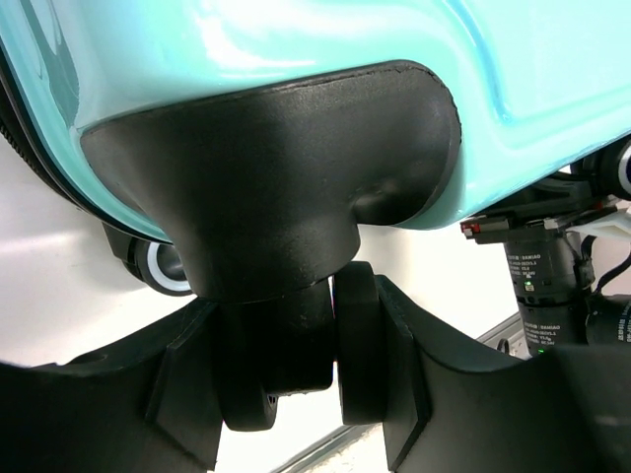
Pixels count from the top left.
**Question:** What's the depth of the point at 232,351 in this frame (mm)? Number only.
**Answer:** 106

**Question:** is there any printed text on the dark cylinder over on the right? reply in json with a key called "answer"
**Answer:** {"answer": "yes"}

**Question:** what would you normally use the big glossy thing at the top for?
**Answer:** it's for packing and carrying clothes and other belongings when you travel.

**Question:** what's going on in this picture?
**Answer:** a black gripper is at the black handle of a shiny light turquoise suitcase, with a white surface below and a dark motor off to the right.

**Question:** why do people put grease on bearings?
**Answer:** it cuts down friction and wear so the parts turn smoothly.

